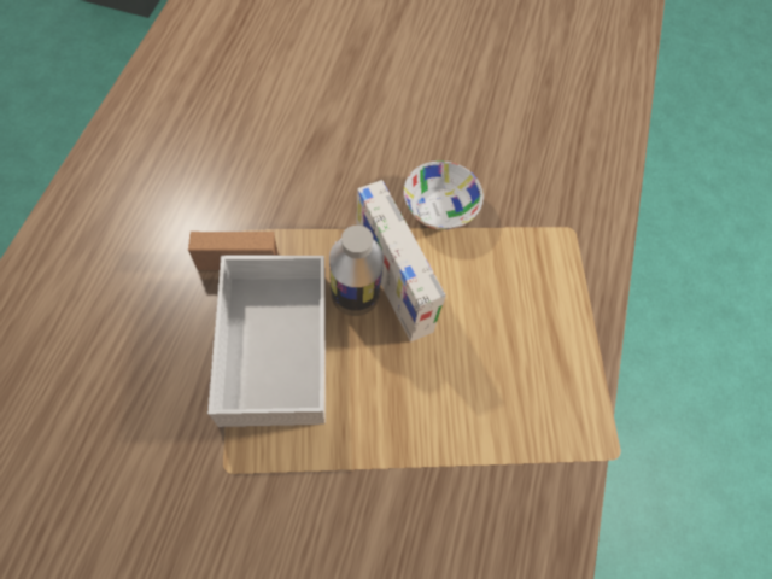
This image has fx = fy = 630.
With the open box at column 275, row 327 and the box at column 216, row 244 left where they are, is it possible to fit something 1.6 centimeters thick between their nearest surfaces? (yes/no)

No

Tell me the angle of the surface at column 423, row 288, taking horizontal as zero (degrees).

0

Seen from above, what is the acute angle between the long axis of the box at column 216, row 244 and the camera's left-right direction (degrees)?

2

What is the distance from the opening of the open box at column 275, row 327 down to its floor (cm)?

4.8

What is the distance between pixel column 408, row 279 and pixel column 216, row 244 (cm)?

21.6

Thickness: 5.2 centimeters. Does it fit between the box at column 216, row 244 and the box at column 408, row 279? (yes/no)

Yes

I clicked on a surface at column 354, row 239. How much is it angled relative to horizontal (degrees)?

0

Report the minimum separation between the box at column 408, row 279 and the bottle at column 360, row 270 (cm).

0.4

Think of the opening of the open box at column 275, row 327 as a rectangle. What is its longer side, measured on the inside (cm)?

16.2

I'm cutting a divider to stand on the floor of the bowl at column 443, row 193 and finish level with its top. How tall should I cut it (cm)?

3.1

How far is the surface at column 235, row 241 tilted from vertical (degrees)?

90

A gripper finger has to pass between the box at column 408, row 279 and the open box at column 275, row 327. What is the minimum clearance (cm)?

5.5

